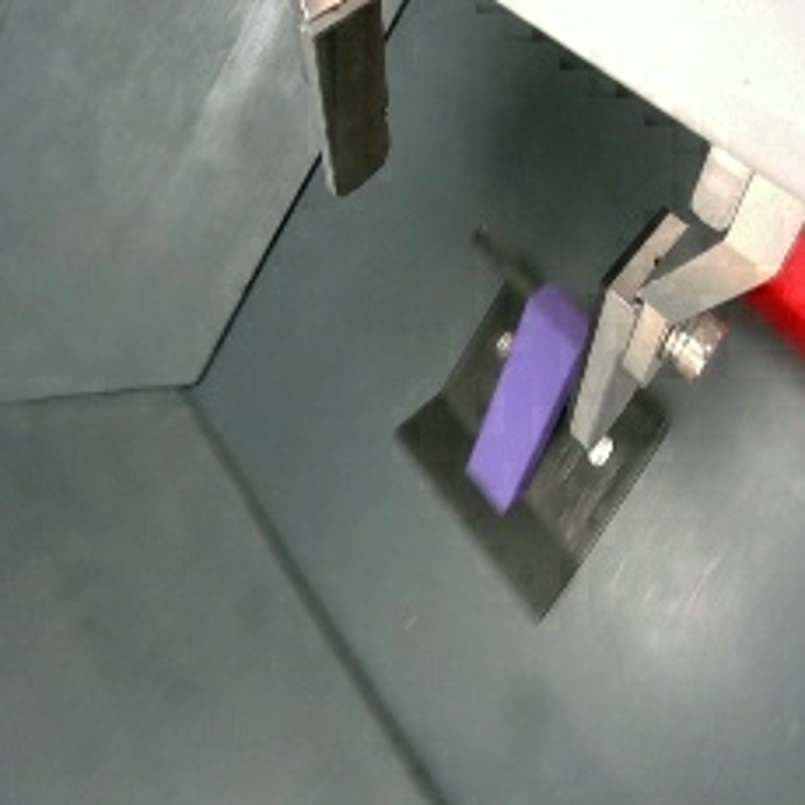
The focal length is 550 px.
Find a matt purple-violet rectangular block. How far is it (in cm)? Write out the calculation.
Position in the image: (537, 383)
Opposite edges: (499, 390), (561, 412)
Size in pixels = √((561 - 499)² + (412 - 390)²) = 66 px
Actual size ≈ 3.4 cm
Distance = focal length × actual size / size in pixels = 550 × 3.4 / 66 = 28.3 cm
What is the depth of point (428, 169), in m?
0.388
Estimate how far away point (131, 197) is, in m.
0.403
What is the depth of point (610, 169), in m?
0.338
